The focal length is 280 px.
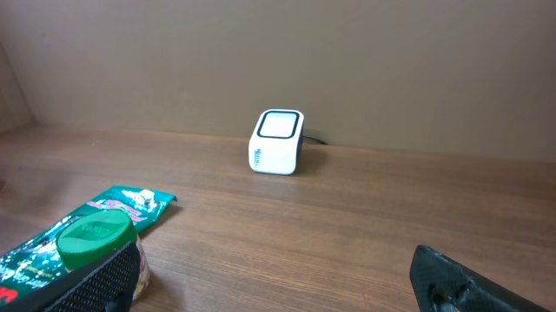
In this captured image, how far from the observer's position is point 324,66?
0.574 meters

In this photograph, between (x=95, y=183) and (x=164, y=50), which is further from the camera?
(x=164, y=50)

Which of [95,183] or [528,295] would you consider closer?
[528,295]

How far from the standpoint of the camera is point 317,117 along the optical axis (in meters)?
0.627

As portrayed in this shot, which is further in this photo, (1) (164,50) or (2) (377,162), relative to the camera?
(1) (164,50)

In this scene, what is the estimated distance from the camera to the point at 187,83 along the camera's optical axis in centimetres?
68.3

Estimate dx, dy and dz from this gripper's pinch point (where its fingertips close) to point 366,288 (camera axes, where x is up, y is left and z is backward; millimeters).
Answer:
(-107, -96, -202)

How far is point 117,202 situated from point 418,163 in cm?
53.6

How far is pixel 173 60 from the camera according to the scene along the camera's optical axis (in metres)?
0.667

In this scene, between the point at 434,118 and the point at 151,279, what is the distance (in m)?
0.559

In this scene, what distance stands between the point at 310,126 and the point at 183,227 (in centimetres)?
36.2

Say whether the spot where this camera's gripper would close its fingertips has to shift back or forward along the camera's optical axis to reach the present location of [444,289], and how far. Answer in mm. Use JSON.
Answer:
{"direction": "back", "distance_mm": 18}

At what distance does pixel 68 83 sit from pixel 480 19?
99.0cm

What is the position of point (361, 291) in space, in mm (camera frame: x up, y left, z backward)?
(-144, -91, -294)

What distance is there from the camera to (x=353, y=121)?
23.94 inches

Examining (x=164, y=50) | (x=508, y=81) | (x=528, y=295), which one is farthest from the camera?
(x=164, y=50)

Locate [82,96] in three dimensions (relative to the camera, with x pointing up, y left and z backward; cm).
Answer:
(16.8, 55.5, -80.1)

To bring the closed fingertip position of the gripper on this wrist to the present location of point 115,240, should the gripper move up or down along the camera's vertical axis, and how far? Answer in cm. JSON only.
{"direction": "down", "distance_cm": 4.5}

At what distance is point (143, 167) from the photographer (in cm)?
57.9

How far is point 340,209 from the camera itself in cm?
42.4

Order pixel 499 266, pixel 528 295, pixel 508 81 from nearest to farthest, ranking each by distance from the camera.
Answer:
1. pixel 528 295
2. pixel 499 266
3. pixel 508 81

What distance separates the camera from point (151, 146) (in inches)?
26.51

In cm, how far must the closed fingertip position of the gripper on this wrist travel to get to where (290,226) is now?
30.6

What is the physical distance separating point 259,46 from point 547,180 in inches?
22.85

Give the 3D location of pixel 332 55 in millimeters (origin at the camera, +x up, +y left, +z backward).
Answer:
(198, -113, -561)

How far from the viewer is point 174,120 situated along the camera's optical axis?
74.4 centimetres

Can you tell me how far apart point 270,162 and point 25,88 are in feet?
2.798
